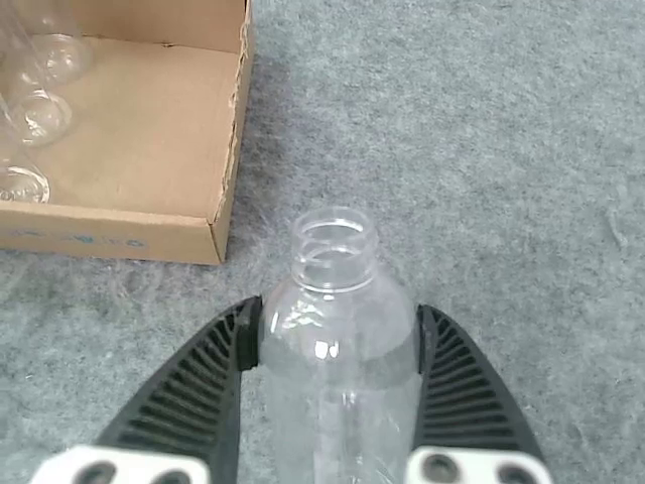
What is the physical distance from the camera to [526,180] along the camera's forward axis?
328mm

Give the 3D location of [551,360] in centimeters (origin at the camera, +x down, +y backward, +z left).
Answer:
(6.9, -27.0, -13.0)

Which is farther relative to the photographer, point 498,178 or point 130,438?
point 498,178

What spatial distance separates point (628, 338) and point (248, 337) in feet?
0.86

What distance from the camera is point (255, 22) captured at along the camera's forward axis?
37.3cm

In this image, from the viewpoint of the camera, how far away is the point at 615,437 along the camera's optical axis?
25.4cm

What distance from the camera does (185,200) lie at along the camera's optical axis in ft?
0.95

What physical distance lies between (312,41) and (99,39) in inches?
6.17

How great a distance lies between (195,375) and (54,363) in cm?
17.8

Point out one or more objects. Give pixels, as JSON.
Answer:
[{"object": "open-necked clear bottle", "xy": [335, 257]}]

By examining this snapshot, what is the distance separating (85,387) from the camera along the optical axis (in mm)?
229

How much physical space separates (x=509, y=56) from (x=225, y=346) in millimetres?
372

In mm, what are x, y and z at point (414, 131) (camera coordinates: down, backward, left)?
(-83, -337, -61)

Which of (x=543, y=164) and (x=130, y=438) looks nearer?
(x=130, y=438)

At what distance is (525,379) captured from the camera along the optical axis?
26.2 centimetres

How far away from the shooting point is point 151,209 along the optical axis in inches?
11.17

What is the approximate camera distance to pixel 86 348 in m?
0.24

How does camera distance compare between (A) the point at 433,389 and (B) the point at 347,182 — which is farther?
(B) the point at 347,182
